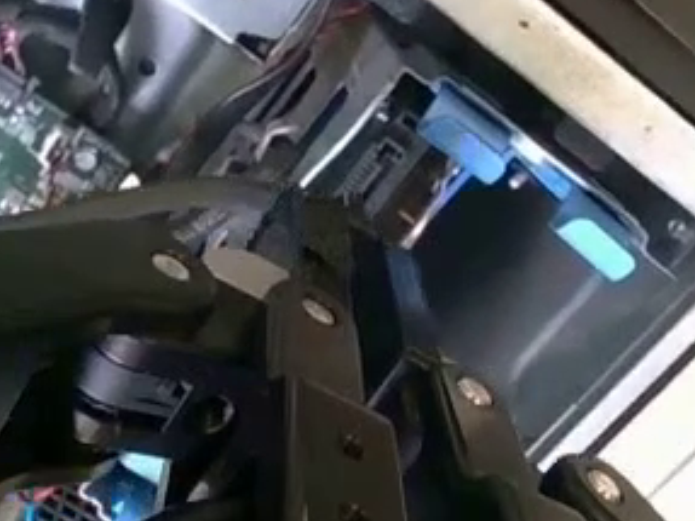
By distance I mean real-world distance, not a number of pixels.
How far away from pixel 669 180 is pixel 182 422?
0.326ft

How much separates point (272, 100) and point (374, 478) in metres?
0.14

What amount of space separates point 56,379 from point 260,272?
0.03 metres

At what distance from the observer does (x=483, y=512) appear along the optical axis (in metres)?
0.10

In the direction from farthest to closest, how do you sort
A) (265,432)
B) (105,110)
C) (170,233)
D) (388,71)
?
1. (105,110)
2. (388,71)
3. (170,233)
4. (265,432)

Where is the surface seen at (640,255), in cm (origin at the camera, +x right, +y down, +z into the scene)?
(5.5, -0.1, 18.5)

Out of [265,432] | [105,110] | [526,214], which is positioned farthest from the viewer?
[105,110]

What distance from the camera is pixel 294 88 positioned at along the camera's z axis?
0.21 metres

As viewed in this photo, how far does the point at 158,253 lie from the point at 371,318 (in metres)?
0.04

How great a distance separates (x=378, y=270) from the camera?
146mm

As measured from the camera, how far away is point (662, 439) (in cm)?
38.8

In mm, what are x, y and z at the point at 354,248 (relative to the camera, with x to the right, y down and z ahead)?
(1, -2, 152)

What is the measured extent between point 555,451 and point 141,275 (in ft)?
0.36

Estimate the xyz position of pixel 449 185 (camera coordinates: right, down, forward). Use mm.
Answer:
(19, -14, 185)

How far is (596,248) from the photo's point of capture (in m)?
0.18

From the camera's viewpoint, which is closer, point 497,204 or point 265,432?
point 265,432

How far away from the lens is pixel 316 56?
0.22 metres

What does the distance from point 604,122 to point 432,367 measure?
0.06 meters

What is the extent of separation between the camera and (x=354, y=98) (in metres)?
0.18

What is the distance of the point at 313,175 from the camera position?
0.18 meters

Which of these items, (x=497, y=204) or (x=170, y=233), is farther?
(x=497, y=204)

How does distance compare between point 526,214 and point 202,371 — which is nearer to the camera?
point 202,371

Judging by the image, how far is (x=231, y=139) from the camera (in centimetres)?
22.3
